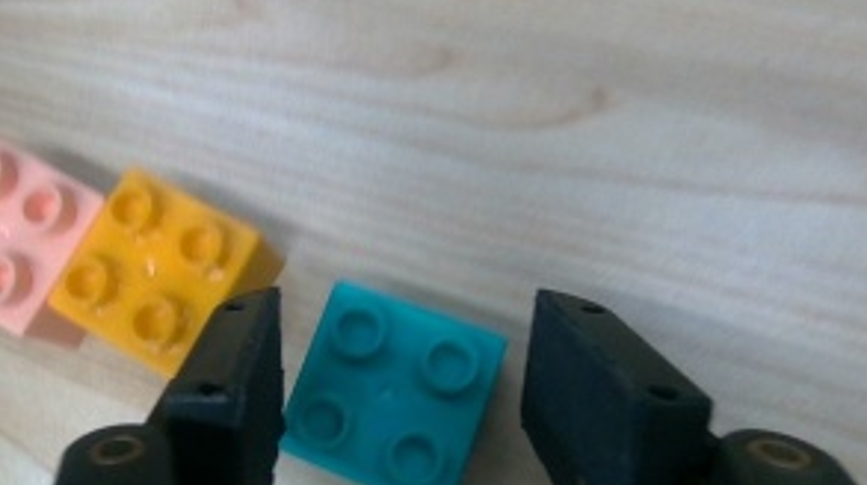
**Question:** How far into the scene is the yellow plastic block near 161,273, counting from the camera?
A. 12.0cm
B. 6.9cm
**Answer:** A

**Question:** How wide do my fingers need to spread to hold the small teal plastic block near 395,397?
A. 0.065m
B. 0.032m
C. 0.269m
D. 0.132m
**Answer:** B

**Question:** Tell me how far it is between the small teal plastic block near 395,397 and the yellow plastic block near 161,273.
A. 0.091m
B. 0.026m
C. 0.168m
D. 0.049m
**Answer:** D

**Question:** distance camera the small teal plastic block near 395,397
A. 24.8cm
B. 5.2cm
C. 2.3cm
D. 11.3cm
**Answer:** D

